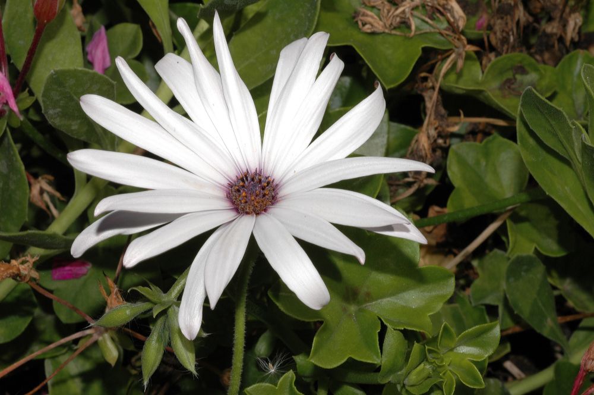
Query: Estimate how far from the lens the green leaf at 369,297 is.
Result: 177 mm
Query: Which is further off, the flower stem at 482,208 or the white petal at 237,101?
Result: The flower stem
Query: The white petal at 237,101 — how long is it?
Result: 28 mm
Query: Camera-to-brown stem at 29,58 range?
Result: 179 mm
